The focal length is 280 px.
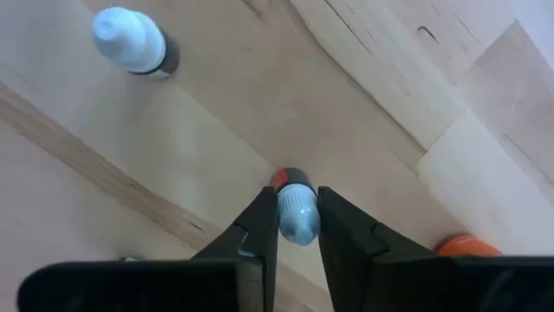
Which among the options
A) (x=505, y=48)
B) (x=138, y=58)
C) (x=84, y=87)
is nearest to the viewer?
(x=138, y=58)

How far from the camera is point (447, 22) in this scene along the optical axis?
0.137m

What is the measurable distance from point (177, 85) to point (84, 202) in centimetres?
6.8

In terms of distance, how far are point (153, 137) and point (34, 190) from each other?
0.185 feet

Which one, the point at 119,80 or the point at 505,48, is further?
the point at 505,48

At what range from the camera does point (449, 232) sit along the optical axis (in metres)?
0.162

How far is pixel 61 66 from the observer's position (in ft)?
0.376

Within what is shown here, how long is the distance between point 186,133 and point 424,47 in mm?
122

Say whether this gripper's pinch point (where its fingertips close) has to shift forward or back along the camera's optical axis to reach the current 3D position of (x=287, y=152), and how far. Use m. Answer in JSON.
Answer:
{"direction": "forward", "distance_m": 0.028}

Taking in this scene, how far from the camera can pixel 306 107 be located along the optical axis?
134mm

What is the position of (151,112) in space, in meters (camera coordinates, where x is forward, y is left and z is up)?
(0.124, 0.055, 0.020)

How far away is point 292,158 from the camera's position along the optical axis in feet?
0.453

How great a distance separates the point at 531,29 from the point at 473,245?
11.7 centimetres

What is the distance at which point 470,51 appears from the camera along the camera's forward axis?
0.465 feet

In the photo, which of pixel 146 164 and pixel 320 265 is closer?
pixel 146 164

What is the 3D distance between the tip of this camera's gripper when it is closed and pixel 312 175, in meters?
0.034

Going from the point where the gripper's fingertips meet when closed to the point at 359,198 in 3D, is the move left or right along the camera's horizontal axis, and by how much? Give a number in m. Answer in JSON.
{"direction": "right", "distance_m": 0.033}

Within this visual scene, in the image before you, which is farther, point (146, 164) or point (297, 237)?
point (146, 164)

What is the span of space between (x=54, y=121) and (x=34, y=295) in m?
0.110

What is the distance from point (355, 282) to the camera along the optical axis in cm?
6.6

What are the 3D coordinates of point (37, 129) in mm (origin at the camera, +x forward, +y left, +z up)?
(118, 101, 12)

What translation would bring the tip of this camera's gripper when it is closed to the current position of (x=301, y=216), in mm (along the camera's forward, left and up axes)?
(-17, 2, -1)

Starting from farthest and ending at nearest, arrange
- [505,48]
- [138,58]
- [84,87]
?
[505,48], [84,87], [138,58]

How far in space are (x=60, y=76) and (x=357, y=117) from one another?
0.434 ft

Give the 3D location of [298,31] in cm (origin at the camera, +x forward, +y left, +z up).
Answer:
(12.7, -1.0, 5.6)

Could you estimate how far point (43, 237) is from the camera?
4.98 inches

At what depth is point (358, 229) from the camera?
0.233 ft
